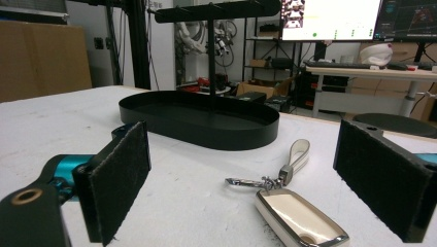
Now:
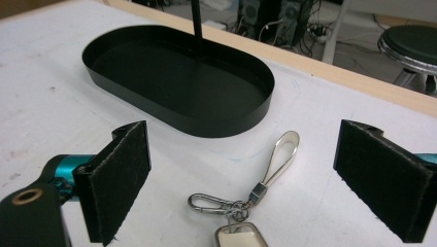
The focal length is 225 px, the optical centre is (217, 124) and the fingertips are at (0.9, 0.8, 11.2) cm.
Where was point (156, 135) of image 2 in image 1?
[185, 150]
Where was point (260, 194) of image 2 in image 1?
[288, 170]
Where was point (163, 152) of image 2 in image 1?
[194, 159]
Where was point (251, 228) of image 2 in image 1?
[289, 192]
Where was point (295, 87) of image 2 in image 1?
[295, 125]
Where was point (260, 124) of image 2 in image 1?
[272, 143]
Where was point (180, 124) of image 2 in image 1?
[205, 140]
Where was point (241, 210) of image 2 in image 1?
[274, 184]
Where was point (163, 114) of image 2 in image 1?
[189, 136]
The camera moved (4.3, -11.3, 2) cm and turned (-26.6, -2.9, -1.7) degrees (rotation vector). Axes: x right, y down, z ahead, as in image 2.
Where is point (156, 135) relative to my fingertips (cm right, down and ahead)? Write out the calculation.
Match in image 1: (185, 150)
Lens distortion: small
With the camera's turn undone = (185, 150) rotated by (26.6, 2.9, 1.7) degrees = (196, 41)
Disparity in y = 41 − 135 = -94 px
Pixels from centre = 41 − 124 = -83 px
Depth = (focal length × move down − pixels from centre × move ahead) / disparity = (225 × (-11.3) − (-83) × 2) / (-94) = (-2542.5 − (-166)) / (-94) = -2376.5 / (-94) = 25.3 cm
Right of the camera = (x − centre x) × depth / focal length = (156 − 217) × 25.3 / 225 = -6.9 cm
Down from the camera = (y − centre y) × depth / focal length = (135 − 124) × 25.3 / 225 = 1.2 cm
Offset = (right, down, depth) − fingertips = (-6.9, 1.2, 25.3) − (0.9, 0.8, 11.2) = (-7.8, 0.4, 14.1) cm
Is that point where the fingertips would close? no
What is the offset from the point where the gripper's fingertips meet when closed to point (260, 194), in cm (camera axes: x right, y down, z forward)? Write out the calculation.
Match in image 1: (288, 170)
Lens distortion: small
With the camera's turn undone = (288, 170) rotated by (26.6, 2.9, 1.7) degrees = (302, 66)
Disparity in y = 66 − 194 = -128 px
Pixels from centre = 66 − 124 = -58 px
Depth = (focal length × move down − pixels from centre × move ahead) / disparity = (225 × (-11.3) − (-58) × 2) / (-128) = (-2542.5 − (-116)) / (-128) = -2426.5 / (-128) = 19.0 cm
Right of the camera = (x − centre x) × depth / focal length = (260 − 217) × 19.0 / 225 = 3.6 cm
Down from the camera = (y − centre y) × depth / focal length = (194 − 124) × 19.0 / 225 = 5.9 cm
Offset = (right, down, depth) − fingertips = (3.6, 5.9, 19.0) − (0.9, 0.8, 11.2) = (2.7, 5.1, 7.8) cm
Is that point where the fingertips would close? no
